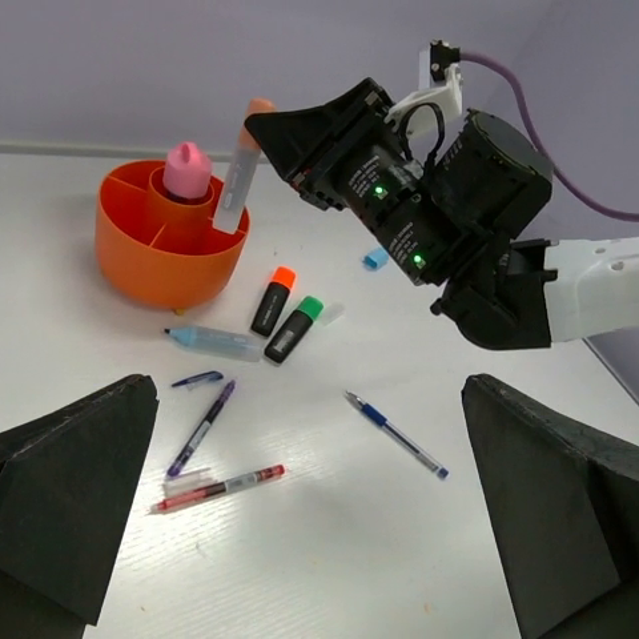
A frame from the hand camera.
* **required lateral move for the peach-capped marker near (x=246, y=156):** left
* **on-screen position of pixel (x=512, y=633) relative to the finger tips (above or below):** below
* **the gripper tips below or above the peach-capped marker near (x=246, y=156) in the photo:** below
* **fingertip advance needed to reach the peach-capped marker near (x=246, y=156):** 32.6 centimetres
